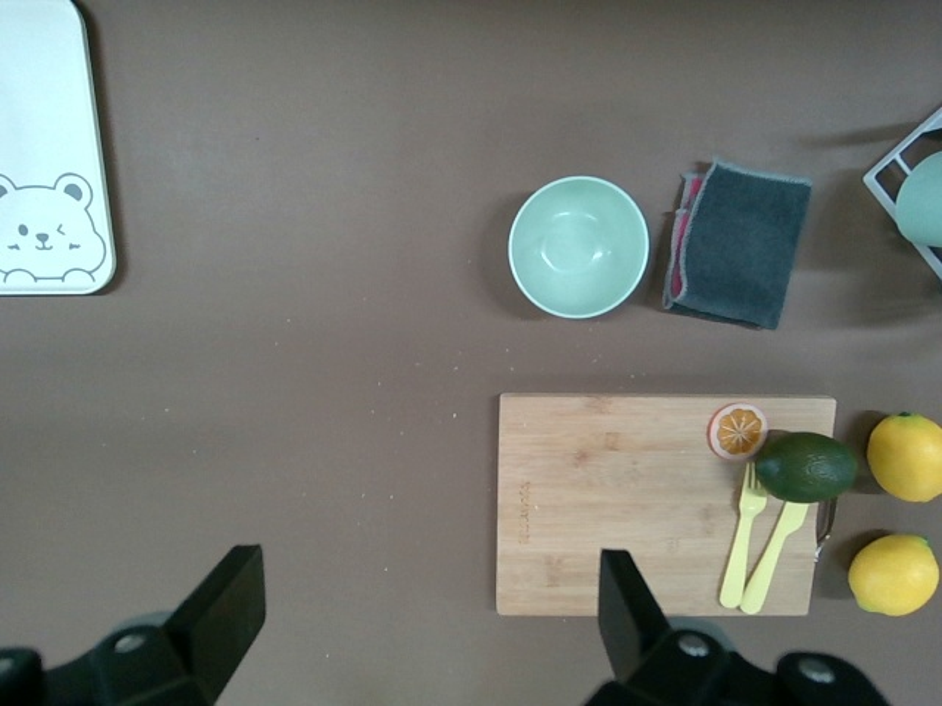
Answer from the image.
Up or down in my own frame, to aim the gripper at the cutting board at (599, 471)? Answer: Down
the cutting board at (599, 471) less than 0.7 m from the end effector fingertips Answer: Yes
